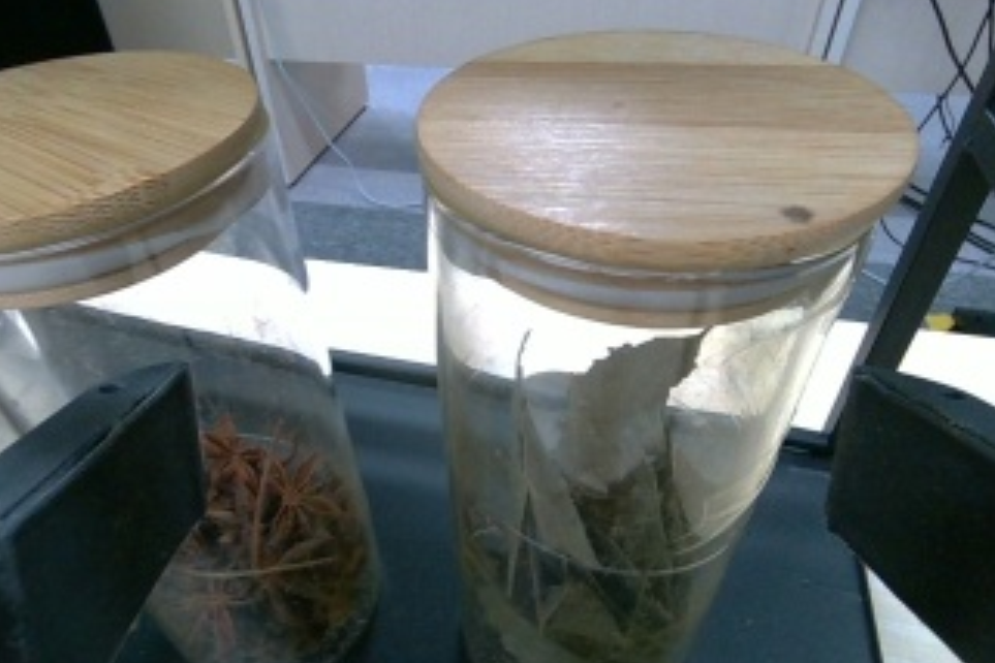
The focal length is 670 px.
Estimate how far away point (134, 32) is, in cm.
152.8
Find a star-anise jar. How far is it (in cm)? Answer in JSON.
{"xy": [258, 540], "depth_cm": 14.8}
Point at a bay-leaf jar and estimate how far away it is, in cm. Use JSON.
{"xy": [636, 435], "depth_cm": 10.1}
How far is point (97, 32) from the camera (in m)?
1.112
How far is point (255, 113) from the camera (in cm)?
10.9
